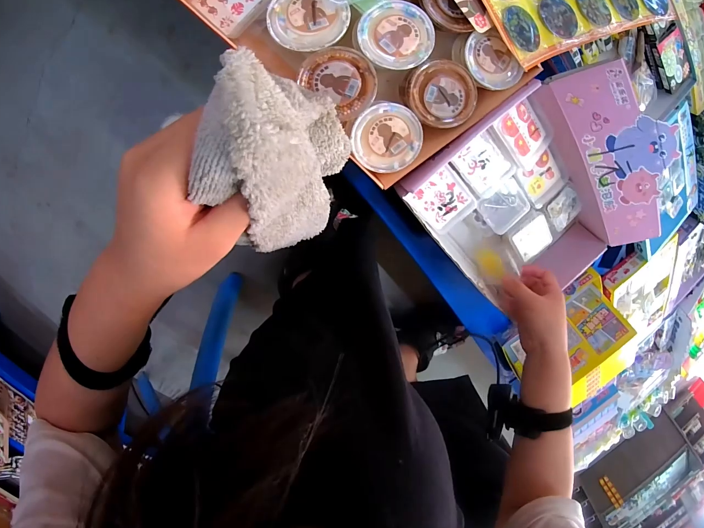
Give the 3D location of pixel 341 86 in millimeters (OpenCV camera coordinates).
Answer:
(-10, -138, 236)

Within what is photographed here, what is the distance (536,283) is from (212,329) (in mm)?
459

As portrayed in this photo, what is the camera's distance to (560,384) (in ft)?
1.004

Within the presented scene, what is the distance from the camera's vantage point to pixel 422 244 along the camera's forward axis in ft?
1.306

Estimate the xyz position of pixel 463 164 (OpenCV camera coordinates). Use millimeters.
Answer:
(106, -99, 307)

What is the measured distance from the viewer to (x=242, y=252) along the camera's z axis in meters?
0.526

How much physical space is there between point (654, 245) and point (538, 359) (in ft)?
1.220

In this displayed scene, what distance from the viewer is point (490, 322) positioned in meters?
0.505

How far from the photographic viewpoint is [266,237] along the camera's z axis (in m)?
0.185

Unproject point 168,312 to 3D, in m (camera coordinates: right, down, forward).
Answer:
(-0.338, 0.081, 0.547)

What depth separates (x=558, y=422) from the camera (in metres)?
0.297

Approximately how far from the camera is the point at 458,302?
46.1 cm

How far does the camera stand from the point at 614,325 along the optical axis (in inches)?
16.42

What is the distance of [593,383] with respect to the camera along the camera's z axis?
433 mm
